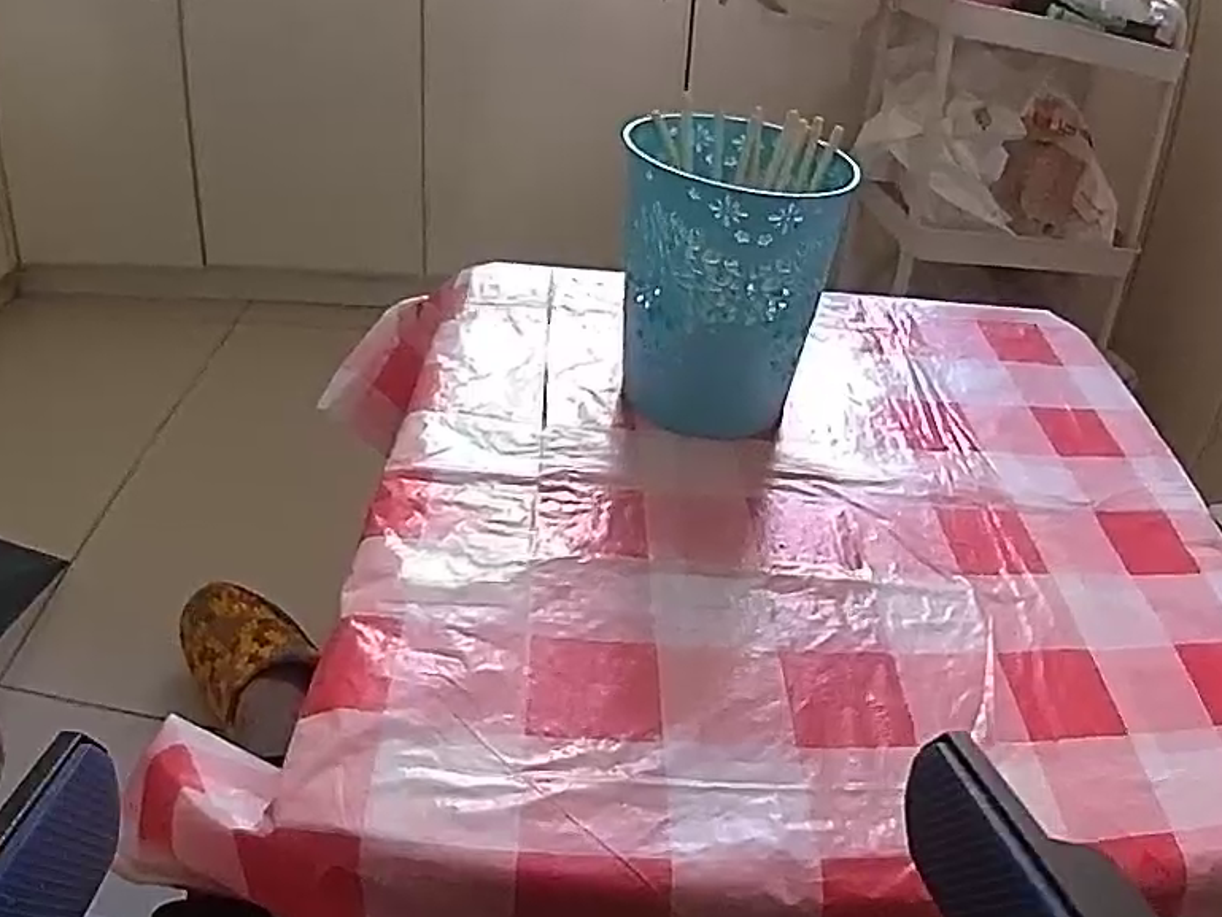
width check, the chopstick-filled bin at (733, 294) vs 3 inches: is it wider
yep
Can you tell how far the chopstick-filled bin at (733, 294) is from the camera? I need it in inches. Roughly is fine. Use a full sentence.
From the lens, the chopstick-filled bin at (733, 294) is about 19 inches away.
